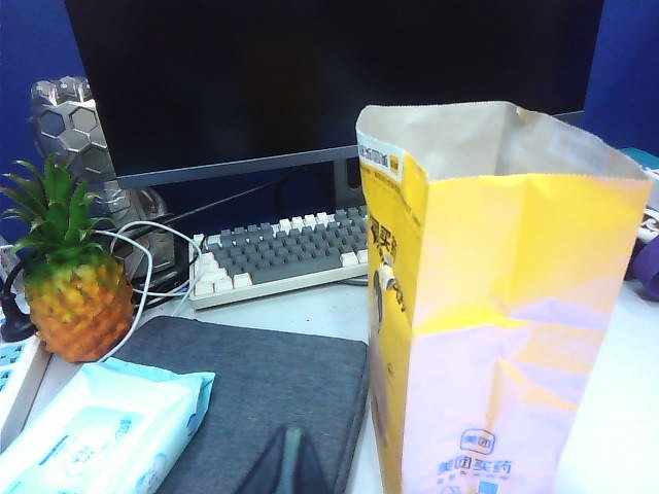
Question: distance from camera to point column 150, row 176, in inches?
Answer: 21.3 inches

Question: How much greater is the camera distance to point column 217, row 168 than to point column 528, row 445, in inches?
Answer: 11.3 inches

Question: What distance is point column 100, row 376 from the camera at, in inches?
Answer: 16.5 inches

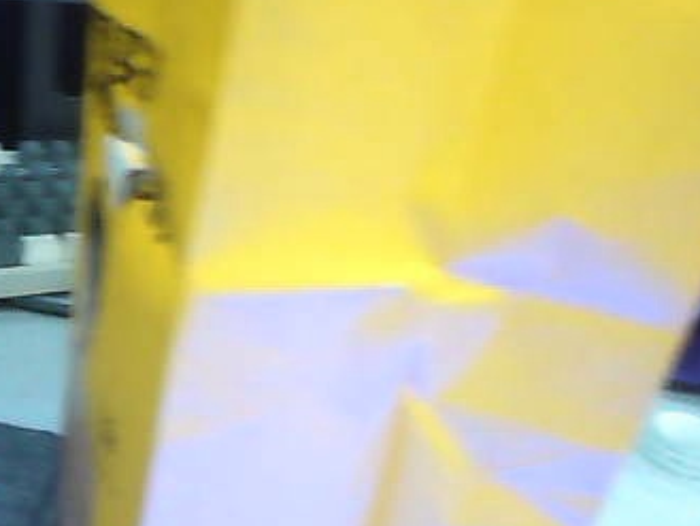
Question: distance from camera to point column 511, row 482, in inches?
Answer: 7.8 inches

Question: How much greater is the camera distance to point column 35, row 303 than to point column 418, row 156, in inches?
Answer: 14.8 inches

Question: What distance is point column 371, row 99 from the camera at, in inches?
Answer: 6.1 inches

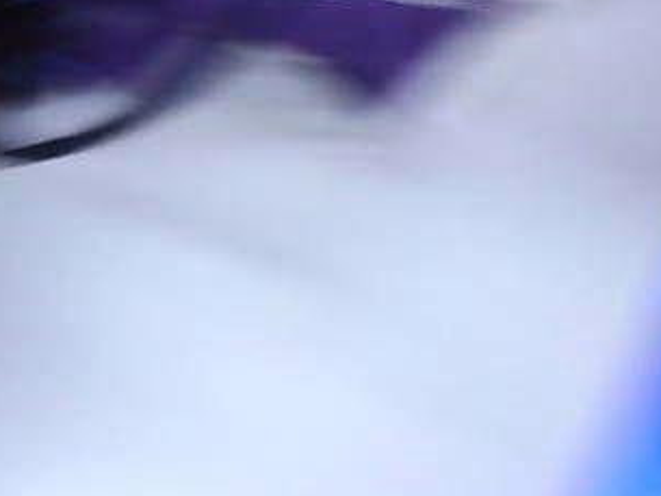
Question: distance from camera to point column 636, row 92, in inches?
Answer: 18.4 inches

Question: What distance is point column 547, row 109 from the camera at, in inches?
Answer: 18.4 inches

